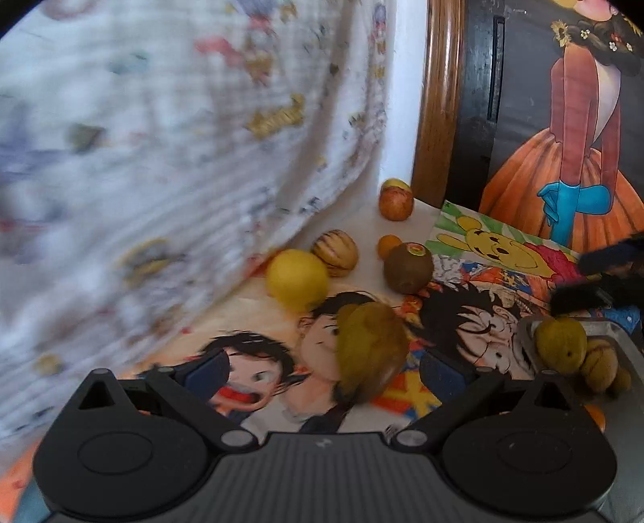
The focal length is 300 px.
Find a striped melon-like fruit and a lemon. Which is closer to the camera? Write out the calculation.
Striped melon-like fruit: at (336, 251), depth ≈ 30.9 cm
Lemon: at (298, 279), depth ≈ 25.1 cm
Compare the depths: 25.1 < 30.9
Answer: lemon
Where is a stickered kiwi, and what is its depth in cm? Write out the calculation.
Position in the image: (409, 267)
Edge pixels: (408, 242), (408, 294)
Apparent span = 294 − 242 = 52 px
Physical span ≈ 5.5 cm
Distance = focal length × physical span / apparent span = 300 × 5.5 / 52 = 31.7 cm
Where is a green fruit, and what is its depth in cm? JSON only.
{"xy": [561, 343], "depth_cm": 19.3}
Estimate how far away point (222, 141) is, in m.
0.159
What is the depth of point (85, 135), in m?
0.085
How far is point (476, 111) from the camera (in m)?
0.615
